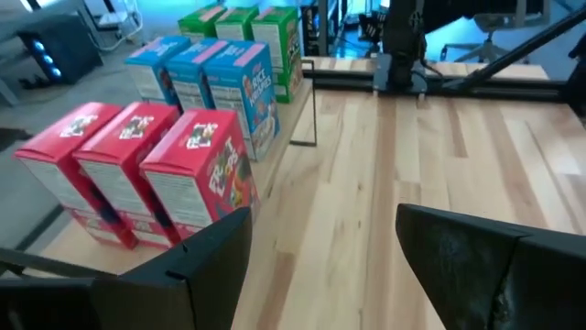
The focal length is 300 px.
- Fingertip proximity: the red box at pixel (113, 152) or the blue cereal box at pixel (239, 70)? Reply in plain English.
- Among the red box at pixel (113, 152) and the blue cereal box at pixel (239, 70), the end effector's fingertips are closer to the red box.
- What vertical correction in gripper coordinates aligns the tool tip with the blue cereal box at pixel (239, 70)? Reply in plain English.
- The up/down offset of the blue cereal box at pixel (239, 70) from the tool axis, in gripper coordinates, is 4.6 cm up.
